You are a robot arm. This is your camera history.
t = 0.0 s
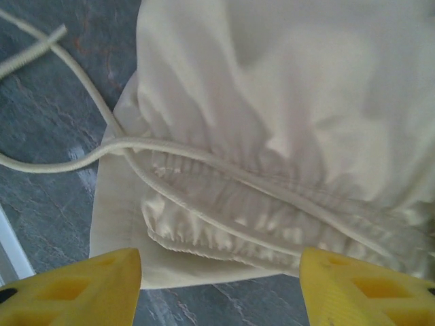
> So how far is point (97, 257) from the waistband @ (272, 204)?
Approx. 7.9 cm
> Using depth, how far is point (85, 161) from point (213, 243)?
Approx. 9.2 cm
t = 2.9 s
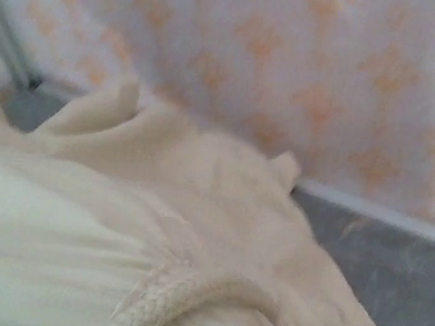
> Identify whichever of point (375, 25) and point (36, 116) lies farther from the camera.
Point (36, 116)
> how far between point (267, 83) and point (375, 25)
Approx. 15.3 cm
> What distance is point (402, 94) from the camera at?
Approx. 47.6 cm
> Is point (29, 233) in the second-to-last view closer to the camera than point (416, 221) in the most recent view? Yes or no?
Yes
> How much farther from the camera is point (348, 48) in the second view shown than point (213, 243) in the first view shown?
35.1 cm
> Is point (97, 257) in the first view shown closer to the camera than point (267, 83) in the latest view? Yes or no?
Yes
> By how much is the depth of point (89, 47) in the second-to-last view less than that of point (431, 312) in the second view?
28.9 cm
